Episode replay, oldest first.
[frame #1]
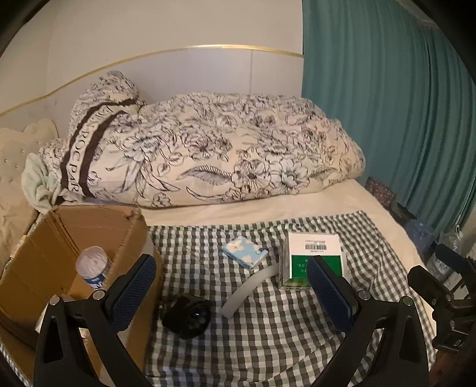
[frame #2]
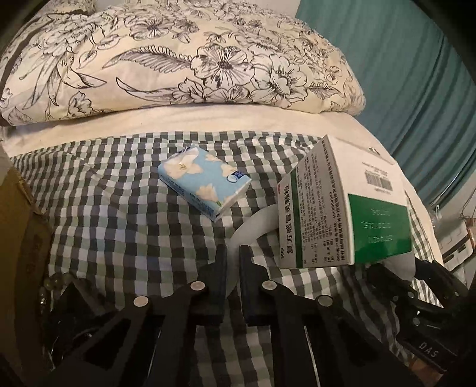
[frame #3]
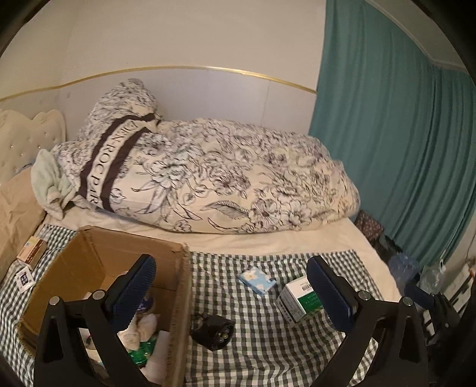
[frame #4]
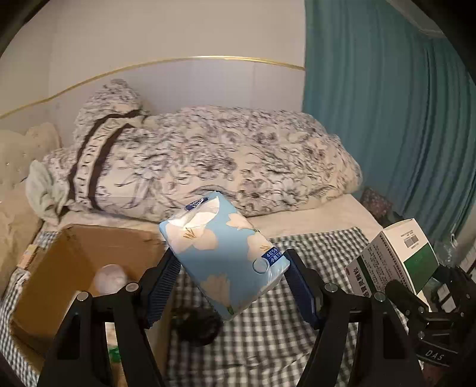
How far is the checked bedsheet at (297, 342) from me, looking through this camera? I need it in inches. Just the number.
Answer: 9.4
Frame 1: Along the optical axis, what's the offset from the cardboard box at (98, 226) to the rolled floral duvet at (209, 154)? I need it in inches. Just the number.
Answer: 8.1
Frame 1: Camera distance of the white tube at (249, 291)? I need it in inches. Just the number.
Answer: 11.3
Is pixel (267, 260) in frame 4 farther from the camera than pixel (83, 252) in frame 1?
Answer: no
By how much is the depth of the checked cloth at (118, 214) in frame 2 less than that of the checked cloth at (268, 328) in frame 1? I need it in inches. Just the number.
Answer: 3.8
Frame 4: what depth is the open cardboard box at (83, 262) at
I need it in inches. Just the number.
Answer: 11.5
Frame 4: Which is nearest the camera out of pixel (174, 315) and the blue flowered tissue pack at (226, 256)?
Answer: blue flowered tissue pack at (226, 256)
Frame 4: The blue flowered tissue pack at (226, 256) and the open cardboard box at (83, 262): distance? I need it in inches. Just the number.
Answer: 15.2
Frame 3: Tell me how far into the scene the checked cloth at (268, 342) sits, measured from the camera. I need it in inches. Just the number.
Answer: 11.0
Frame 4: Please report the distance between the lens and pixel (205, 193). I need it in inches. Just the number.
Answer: 18.7
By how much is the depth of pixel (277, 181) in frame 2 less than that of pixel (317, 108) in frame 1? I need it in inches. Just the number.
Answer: 20.6
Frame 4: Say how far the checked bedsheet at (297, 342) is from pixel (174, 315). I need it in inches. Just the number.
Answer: 9.1
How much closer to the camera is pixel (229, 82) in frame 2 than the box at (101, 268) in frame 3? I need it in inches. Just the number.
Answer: 3.0
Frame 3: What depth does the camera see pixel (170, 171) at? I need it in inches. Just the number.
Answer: 19.2
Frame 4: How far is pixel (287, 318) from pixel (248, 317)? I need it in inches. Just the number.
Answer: 2.9
